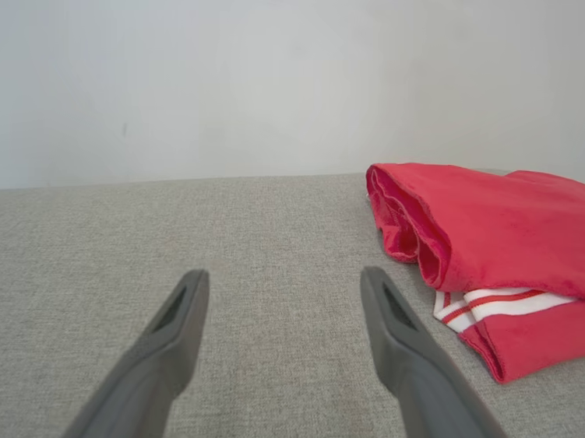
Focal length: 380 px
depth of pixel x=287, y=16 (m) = 0.44
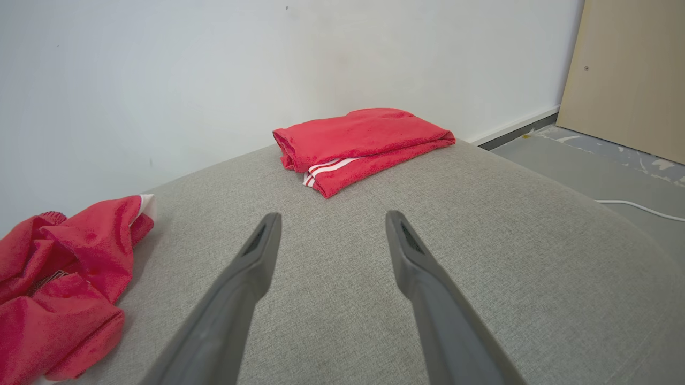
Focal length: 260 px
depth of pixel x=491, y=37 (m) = 0.71
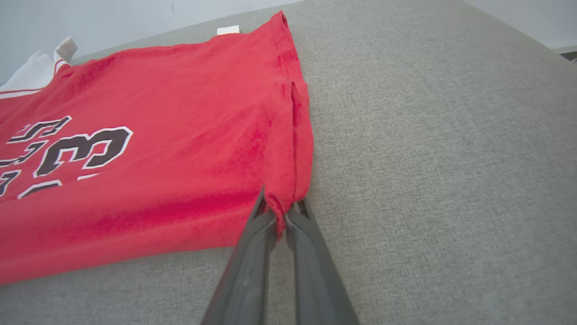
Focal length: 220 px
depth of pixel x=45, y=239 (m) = 0.12
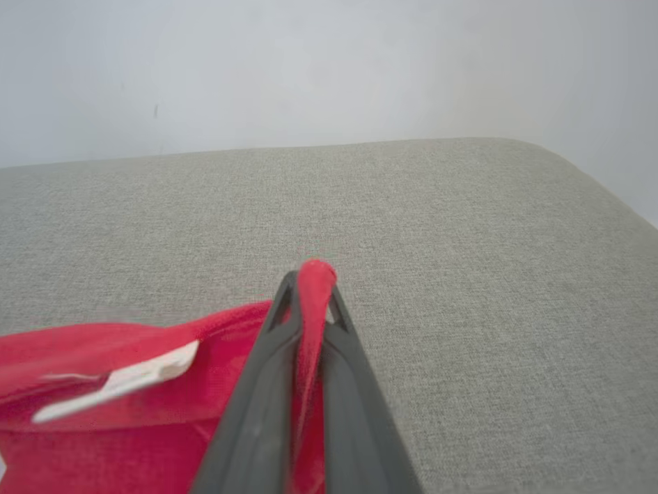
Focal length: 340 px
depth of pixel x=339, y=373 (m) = 0.07
